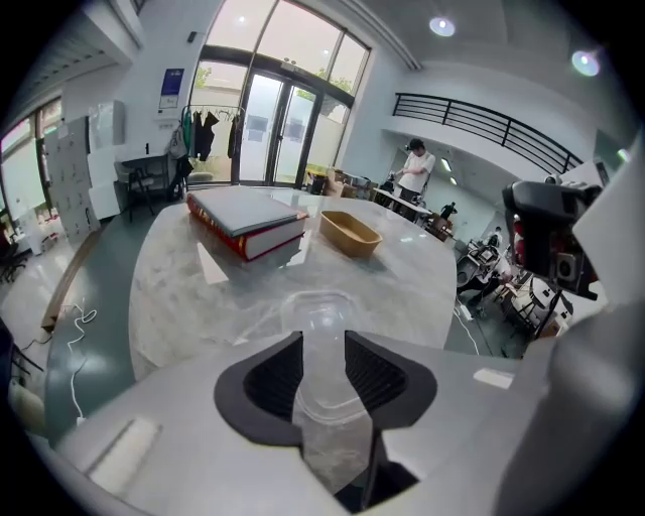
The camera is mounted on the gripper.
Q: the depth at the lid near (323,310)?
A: approximately 21.3 cm
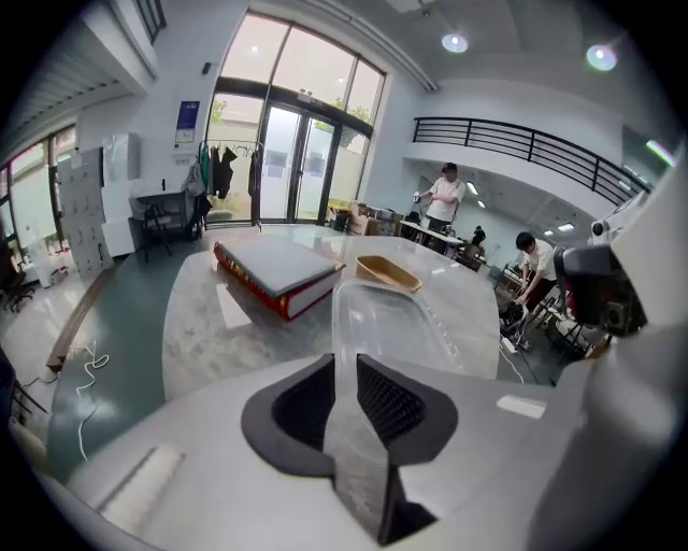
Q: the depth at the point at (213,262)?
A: approximately 34.2 cm
